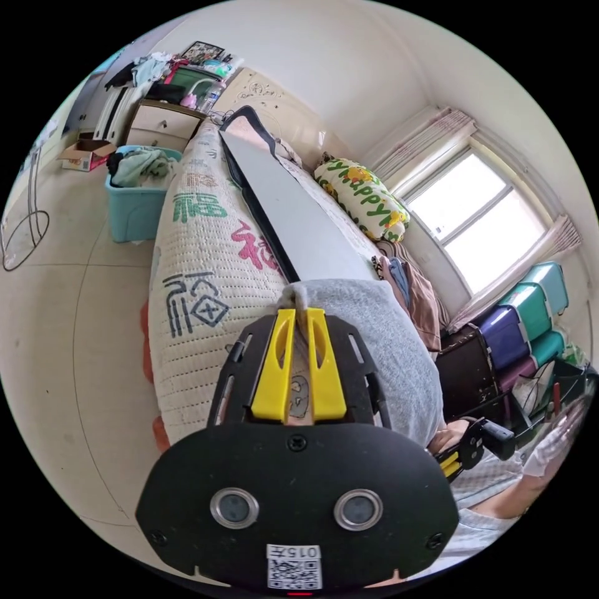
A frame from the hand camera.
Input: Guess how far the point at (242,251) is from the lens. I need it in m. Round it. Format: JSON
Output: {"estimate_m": 0.24}
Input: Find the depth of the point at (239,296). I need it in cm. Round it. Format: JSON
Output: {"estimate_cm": 20}
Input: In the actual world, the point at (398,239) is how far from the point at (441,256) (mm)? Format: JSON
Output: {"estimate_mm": 567}
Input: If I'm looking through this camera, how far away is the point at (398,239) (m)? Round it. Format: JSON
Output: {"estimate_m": 1.47}
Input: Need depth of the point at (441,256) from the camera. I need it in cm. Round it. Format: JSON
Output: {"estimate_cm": 147}
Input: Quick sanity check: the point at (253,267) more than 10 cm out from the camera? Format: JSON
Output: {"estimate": true}
